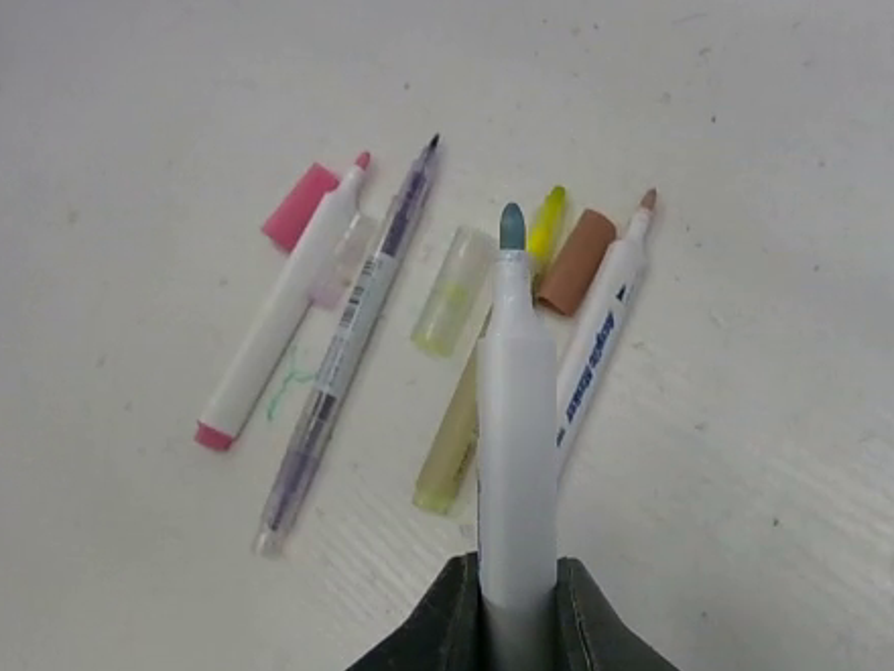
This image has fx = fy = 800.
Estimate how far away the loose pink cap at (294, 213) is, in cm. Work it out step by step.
Actual size ≈ 3.2 cm
Edges: (272, 243), (329, 168)
Size in pixels = √((329 - 272)² + (243 - 168)²) = 94 px
Depth = focal length · actual size / size in pixels = 800 · 3.2 / 94 = 27.2 cm
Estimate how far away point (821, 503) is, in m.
0.203
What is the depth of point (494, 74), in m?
0.265
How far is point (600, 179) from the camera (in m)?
0.244
